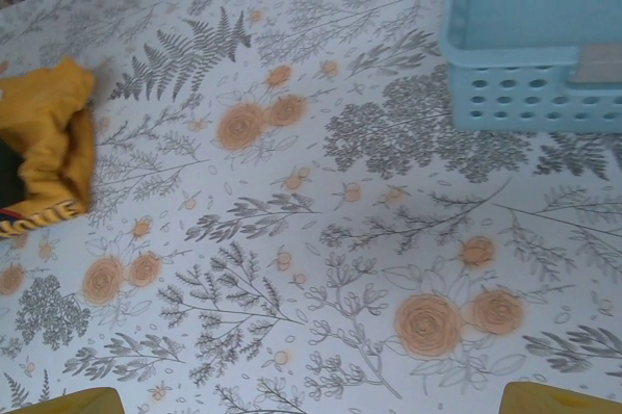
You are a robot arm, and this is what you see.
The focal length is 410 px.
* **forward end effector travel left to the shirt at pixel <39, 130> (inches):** 11.6
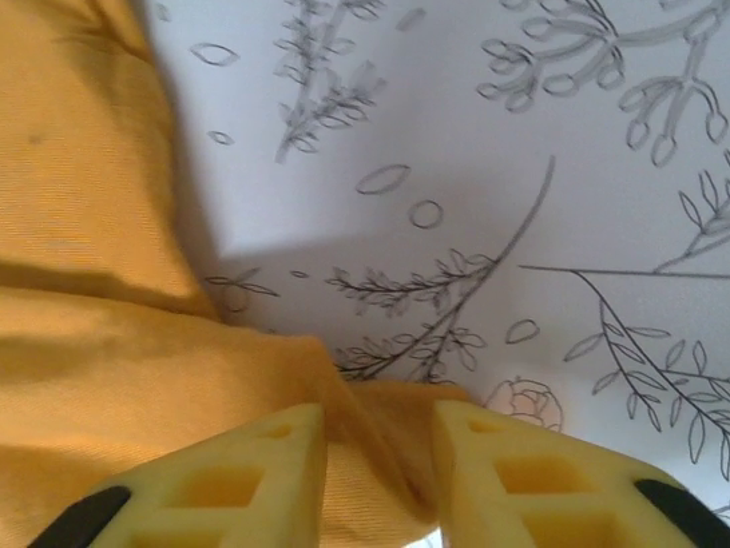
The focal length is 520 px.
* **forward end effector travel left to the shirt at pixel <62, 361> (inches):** 1.0
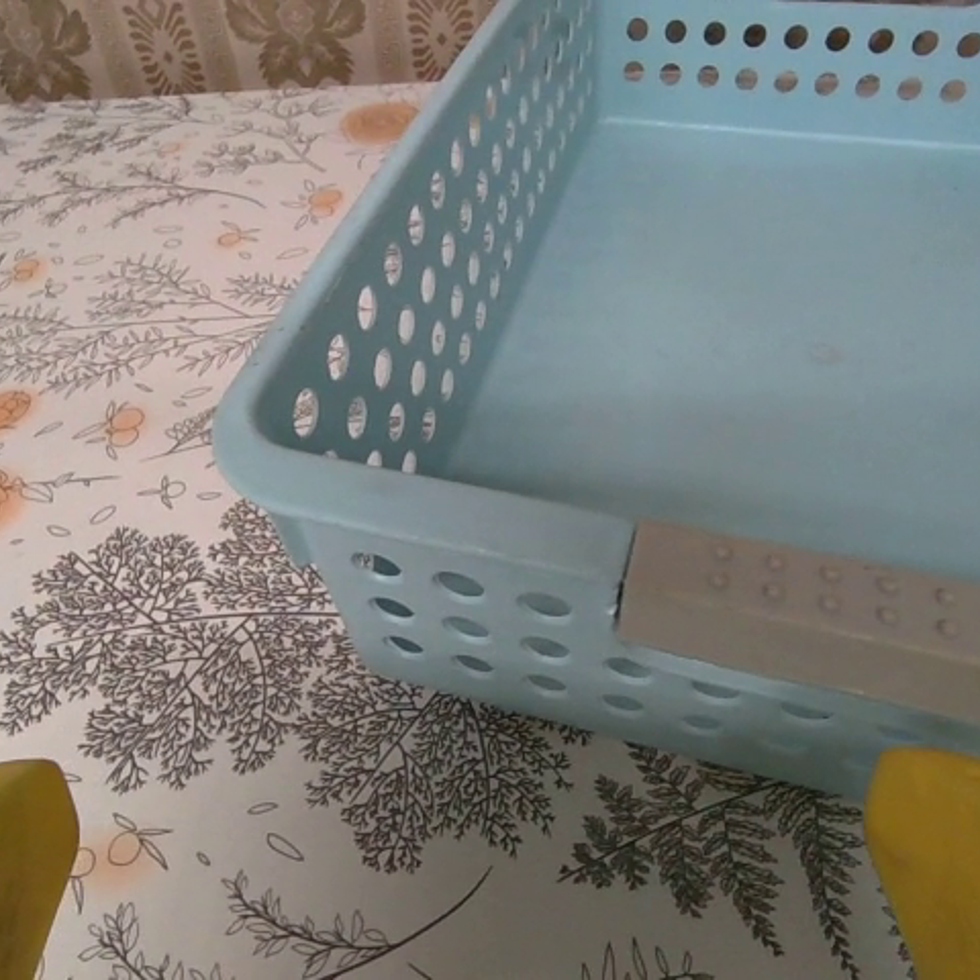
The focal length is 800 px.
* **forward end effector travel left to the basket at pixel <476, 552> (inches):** 0.8
